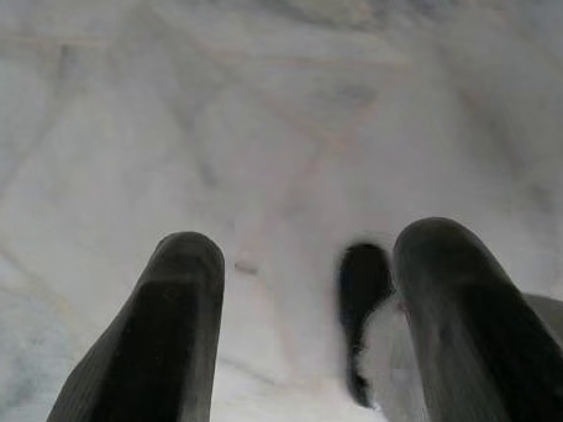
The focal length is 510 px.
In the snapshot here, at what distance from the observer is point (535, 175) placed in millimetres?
605

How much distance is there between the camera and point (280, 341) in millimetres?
627

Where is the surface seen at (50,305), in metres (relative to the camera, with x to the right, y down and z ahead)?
(-0.308, 0.126, 0.660)

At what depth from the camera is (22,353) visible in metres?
0.66

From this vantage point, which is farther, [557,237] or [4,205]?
[4,205]

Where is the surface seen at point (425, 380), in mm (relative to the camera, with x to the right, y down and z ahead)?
(25, 29, 86)

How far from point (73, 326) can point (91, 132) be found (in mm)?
257

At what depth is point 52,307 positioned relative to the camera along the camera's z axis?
660mm

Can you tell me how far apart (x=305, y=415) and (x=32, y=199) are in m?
0.46

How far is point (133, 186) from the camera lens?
656 millimetres

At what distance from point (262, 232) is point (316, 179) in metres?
0.10

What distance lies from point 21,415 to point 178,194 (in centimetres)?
36.6

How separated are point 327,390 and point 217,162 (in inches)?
12.56

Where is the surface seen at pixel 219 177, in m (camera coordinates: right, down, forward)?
(-0.079, -0.043, 0.645)

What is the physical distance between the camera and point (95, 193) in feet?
2.17

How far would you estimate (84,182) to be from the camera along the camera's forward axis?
0.66m

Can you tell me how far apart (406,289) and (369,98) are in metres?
0.56

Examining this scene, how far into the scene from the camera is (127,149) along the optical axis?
0.66 m

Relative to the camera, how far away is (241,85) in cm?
64.7
